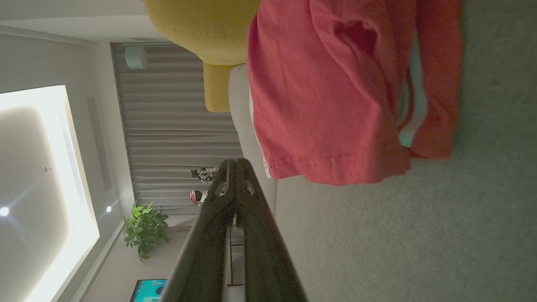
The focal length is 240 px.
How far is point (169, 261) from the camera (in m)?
3.357
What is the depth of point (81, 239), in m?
3.191
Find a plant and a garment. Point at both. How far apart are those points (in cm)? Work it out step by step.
Plant: at (146, 225), depth ≈ 362.0 cm
Garment: at (345, 6), depth ≈ 11.4 cm
Gap across the image ≈ 187.3 cm
Depth gap = 362.0 - 11.4 = 350.6 cm
Distance = √(gap across the image² + depth gap²) = √(187.3² + 350.6²) = 397.5 cm
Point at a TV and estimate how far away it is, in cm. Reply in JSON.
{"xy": [150, 286], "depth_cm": 293.0}
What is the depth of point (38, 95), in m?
2.447
